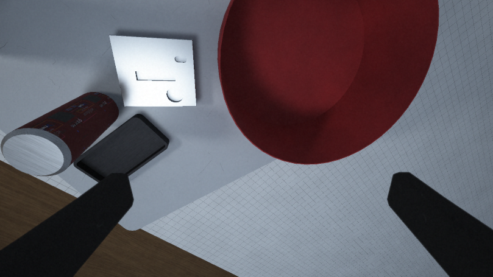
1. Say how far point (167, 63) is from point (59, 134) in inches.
5.8
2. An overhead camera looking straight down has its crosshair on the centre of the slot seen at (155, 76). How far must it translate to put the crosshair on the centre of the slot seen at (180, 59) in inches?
1.7
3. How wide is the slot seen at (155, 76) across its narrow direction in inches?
0.5
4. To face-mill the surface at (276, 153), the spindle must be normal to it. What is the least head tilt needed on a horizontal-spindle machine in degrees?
0
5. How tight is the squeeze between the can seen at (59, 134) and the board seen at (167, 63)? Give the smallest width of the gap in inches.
0.6
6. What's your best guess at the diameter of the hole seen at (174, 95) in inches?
0.9
